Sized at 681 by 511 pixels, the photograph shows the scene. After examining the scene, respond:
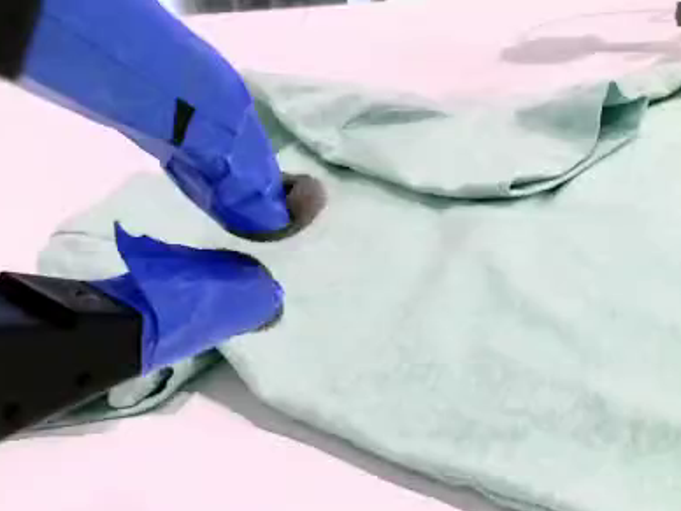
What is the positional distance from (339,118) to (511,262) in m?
0.21

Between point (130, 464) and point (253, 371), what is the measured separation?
0.160ft

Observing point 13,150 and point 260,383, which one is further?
point 13,150

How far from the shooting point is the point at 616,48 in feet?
1.85

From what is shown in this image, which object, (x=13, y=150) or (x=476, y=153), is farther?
(x=13, y=150)

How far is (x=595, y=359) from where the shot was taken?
0.733 ft

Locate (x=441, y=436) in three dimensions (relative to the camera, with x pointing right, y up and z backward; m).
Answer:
(0.028, -0.056, -0.209)

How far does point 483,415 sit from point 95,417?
0.13 m

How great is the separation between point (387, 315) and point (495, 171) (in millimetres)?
123

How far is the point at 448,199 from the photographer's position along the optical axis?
35.2 centimetres

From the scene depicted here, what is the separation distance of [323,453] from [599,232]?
0.15 meters

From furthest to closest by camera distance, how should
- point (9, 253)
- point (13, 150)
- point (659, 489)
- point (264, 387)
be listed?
1. point (13, 150)
2. point (9, 253)
3. point (264, 387)
4. point (659, 489)

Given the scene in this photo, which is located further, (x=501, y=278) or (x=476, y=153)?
(x=476, y=153)

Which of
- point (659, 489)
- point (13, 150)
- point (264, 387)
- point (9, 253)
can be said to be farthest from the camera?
point (13, 150)

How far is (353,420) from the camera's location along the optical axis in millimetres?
222

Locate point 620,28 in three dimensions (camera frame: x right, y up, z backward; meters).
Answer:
(0.223, 0.197, -0.617)

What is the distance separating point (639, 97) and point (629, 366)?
21.6cm

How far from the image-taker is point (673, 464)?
0.18 metres

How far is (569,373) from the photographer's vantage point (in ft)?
0.72

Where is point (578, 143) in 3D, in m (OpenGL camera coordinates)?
(0.115, 0.060, -0.370)

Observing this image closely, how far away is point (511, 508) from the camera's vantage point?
0.19 metres

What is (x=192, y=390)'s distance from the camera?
0.850 ft

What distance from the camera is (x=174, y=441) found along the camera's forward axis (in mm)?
237
